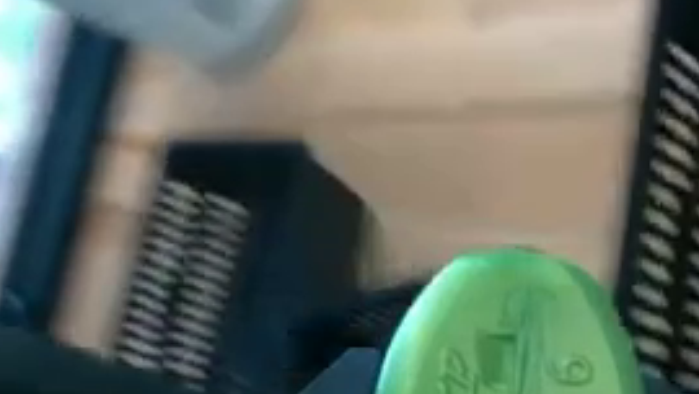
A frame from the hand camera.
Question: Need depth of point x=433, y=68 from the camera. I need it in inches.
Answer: Close to 14.9 inches.

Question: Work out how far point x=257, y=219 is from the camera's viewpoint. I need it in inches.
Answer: 16.2 inches, roughly.

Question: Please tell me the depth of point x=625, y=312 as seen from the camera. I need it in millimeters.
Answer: Roughly 225 millimeters.

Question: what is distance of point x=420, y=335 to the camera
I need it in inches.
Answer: 3.1 inches or so.

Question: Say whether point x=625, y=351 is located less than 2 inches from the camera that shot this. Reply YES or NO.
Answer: NO.

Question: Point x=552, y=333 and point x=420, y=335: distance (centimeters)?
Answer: It comes to 1.3 centimeters.

